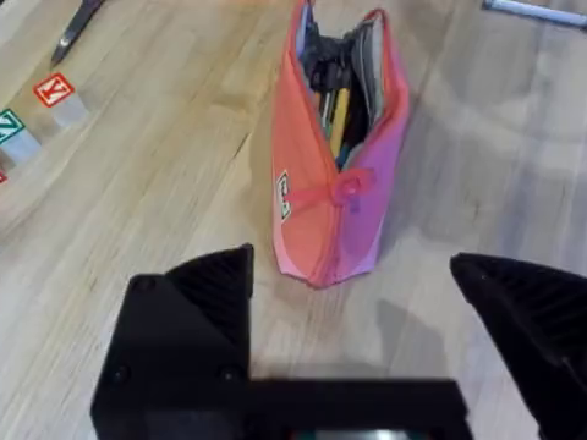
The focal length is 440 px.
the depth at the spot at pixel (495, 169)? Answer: 16.1 inches
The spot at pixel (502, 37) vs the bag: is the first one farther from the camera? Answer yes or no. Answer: yes
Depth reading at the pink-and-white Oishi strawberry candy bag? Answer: no pink-and-white Oishi strawberry candy bag in this image
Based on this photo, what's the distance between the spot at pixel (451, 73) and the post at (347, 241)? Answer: not visible
